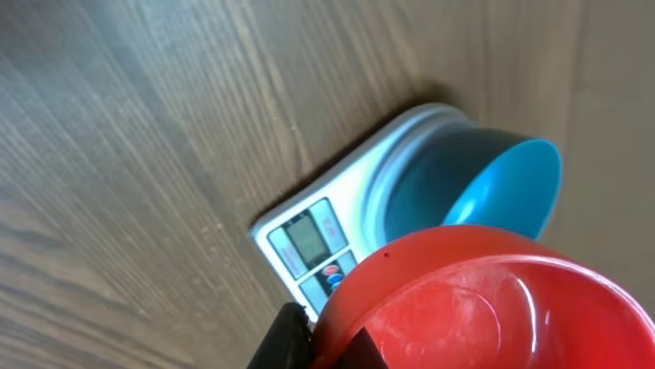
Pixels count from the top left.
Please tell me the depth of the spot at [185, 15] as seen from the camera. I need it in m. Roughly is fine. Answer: 0.24 metres
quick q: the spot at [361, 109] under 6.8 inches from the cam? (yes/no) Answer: no
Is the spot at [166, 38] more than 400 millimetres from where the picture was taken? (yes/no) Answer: no
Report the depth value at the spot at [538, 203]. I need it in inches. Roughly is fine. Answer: 16 inches
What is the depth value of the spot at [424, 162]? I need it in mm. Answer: 337 millimetres
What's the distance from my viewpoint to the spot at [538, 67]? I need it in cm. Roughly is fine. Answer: 48 centimetres
